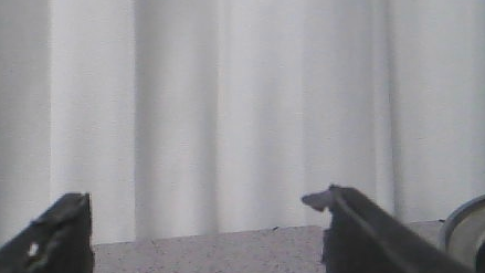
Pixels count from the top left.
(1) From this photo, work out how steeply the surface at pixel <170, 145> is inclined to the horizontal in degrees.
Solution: 88
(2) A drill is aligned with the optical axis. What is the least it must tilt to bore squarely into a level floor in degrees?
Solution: 75
